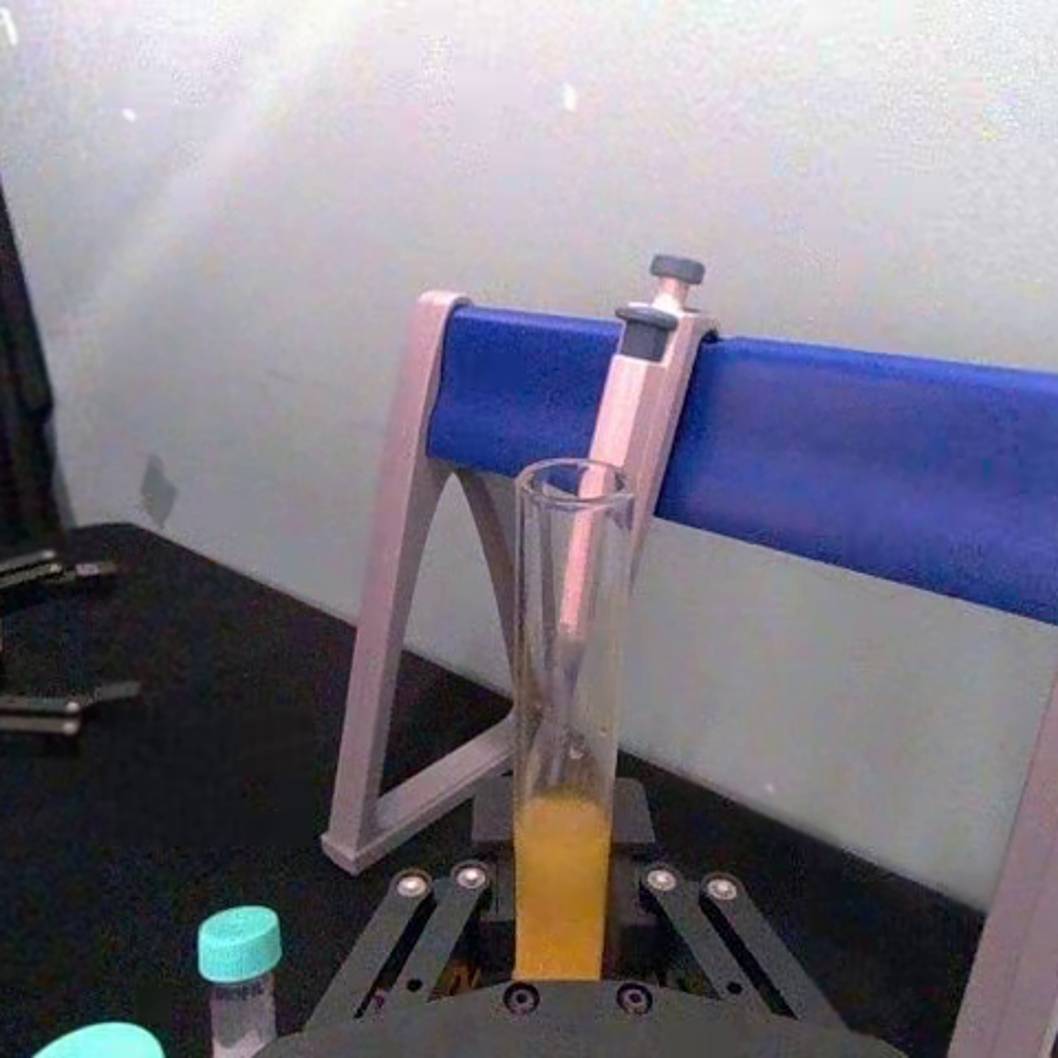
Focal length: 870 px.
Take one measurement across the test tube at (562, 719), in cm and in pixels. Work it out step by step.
Actual span ≈ 1.5 cm
Endpoints: (516, 719), (617, 720)
Span in the image = √((617 − 516)² + (720 − 719)²) = 101 px
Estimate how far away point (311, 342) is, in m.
0.613
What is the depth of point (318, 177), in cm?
56.2
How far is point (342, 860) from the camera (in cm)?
42.1
